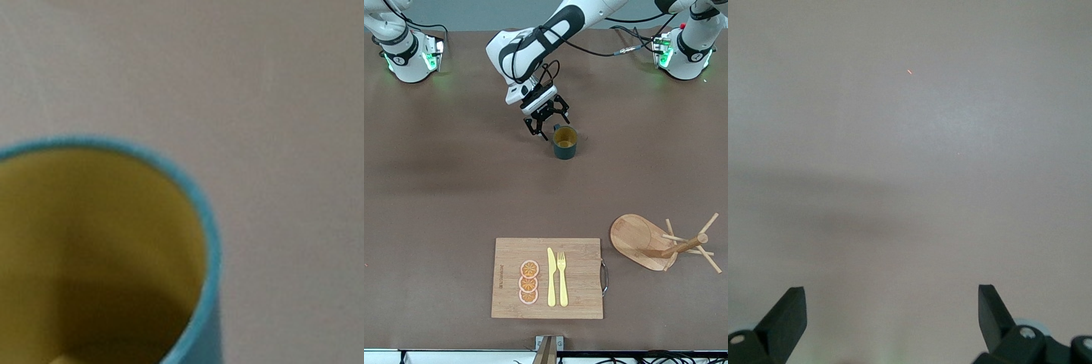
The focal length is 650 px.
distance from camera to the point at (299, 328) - 23.1 cm
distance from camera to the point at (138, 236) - 18.4 cm
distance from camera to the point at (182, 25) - 37.3 cm
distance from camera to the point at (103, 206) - 17.8 cm
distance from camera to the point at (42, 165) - 16.8 cm
